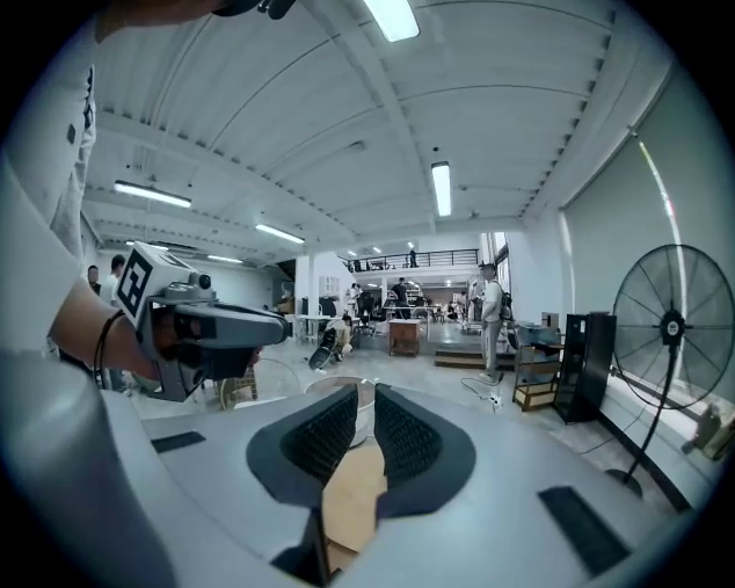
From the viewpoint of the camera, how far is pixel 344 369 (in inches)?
114.96

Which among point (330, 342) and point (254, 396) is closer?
point (254, 396)

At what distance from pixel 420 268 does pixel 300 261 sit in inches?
157.39

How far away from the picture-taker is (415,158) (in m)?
1.642

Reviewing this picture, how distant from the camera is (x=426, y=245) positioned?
603.6cm

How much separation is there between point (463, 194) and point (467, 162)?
2.485 ft

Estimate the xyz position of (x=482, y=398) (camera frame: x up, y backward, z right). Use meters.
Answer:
(-1.283, -1.734, 1.432)

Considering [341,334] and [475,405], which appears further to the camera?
[341,334]

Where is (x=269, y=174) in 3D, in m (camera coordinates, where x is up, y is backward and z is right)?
(1.647, -1.945, -1.335)

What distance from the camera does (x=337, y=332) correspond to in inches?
122.91

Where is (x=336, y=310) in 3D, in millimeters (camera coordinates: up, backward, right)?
(-475, -5029, -897)

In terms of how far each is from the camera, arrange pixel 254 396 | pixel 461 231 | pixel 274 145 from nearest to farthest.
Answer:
pixel 274 145 < pixel 254 396 < pixel 461 231

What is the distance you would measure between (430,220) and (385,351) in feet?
9.988

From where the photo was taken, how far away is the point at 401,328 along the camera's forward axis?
12.023 ft

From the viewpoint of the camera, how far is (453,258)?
5680 mm

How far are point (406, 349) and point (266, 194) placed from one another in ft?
12.828

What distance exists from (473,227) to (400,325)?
2605mm

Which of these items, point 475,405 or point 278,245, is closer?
point 475,405

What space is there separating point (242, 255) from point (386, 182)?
492.3cm

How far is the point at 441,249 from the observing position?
587.1 centimetres

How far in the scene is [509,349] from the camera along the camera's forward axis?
2.821 m

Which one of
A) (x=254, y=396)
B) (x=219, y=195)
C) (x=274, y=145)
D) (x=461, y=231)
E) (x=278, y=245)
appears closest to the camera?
(x=274, y=145)

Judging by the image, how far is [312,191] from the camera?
2.479 meters
